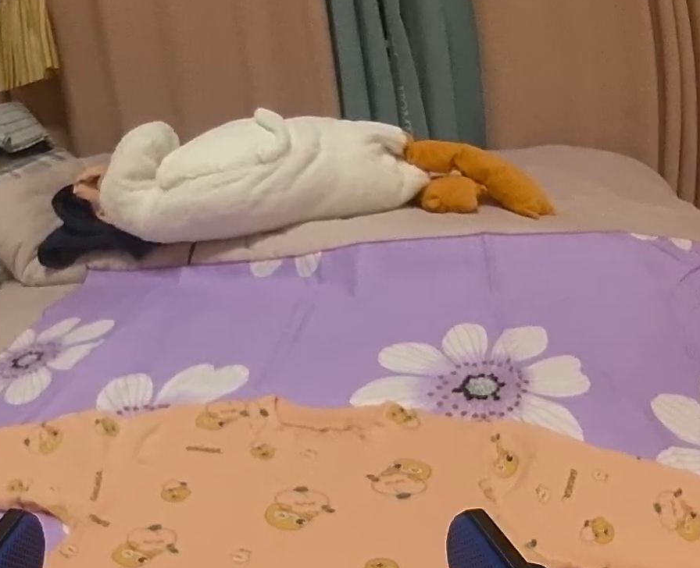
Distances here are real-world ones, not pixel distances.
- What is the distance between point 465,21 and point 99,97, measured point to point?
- 124 cm
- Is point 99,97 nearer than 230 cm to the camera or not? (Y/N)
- Y
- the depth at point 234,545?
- 29 cm
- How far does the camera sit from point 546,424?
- 39 cm
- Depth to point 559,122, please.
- 128 cm
